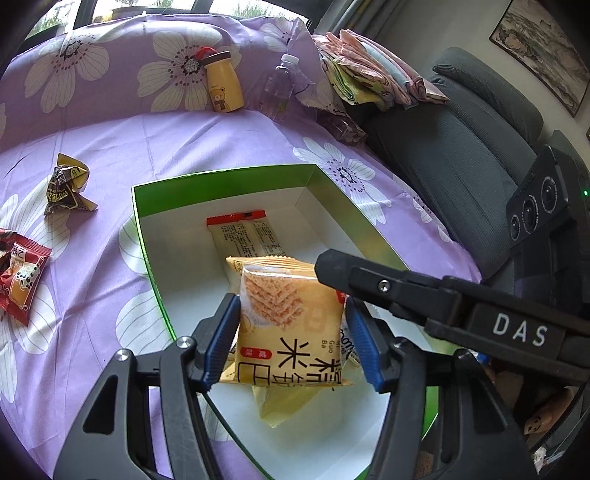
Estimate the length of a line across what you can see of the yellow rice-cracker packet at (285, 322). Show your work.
Physical size ≈ 4.6 cm
Endpoints: (240, 322), (341, 322)
Size in pixels = 341 - 240 = 101 px
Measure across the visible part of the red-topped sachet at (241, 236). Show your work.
Physical size ≈ 6.5 cm
Endpoints: (213, 241), (274, 232)
Size in pixels = √((274 - 213)² + (241 - 232)²) = 62 px
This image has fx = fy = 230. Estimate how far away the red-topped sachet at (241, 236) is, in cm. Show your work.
Depth = focal length · physical size / size in pixels = 230 · 6.5 / 62 = 24.1 cm
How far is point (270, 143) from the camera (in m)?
0.377
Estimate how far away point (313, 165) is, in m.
0.252
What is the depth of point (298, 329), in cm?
9.4
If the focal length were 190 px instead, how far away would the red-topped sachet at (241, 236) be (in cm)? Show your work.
Depth = focal length · physical size / size in pixels = 190 · 6.5 / 62 = 19.9 cm
